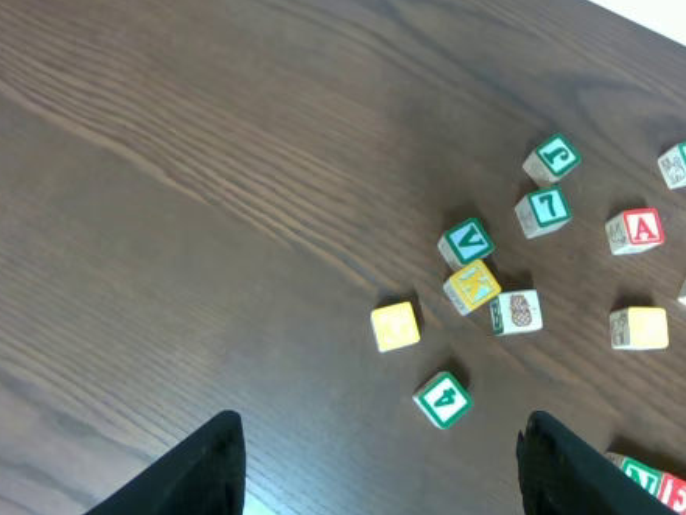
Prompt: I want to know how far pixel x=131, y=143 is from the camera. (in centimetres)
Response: 44.1 cm

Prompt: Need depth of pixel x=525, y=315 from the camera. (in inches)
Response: 14.5 in

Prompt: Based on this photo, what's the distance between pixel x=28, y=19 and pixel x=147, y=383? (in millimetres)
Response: 347 mm

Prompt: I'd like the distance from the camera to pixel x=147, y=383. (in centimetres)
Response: 39.3 cm

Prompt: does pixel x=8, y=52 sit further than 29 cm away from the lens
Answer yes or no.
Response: yes

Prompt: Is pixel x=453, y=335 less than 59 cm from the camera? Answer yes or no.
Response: yes

